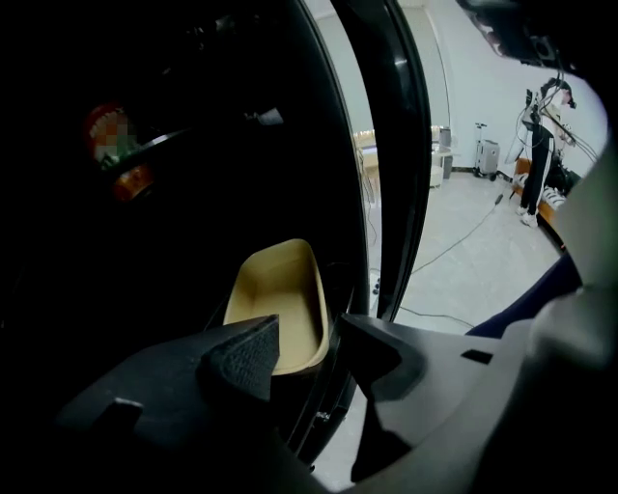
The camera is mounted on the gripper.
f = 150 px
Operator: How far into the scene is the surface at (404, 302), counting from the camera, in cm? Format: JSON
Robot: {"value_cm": 71.8}
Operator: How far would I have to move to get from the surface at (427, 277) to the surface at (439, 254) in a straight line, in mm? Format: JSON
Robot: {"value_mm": 233}
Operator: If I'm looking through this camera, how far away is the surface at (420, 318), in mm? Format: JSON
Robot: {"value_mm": 624}
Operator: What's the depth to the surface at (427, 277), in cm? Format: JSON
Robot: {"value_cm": 75.7}
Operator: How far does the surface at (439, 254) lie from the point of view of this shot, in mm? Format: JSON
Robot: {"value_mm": 821}
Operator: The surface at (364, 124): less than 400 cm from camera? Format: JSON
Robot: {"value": true}
